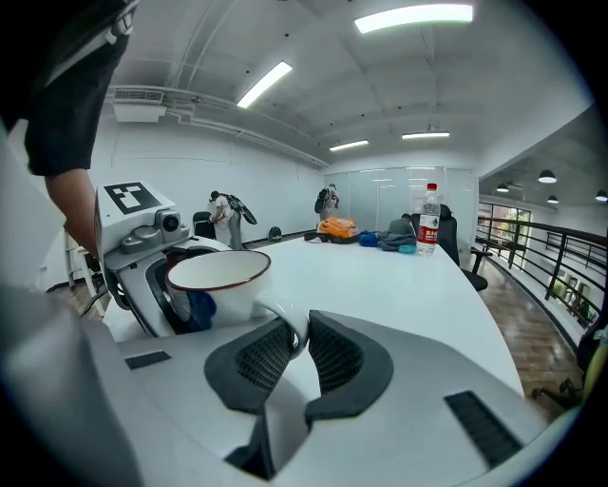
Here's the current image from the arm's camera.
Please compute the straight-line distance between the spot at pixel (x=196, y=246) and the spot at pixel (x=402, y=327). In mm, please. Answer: 286 mm
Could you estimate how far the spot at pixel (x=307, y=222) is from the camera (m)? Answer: 5.758 m
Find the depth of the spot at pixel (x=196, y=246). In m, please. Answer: 0.160 m
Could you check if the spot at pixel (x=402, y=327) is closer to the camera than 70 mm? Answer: No
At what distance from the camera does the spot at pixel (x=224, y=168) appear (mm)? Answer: 3192 mm
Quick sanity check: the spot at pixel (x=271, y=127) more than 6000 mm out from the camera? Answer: No
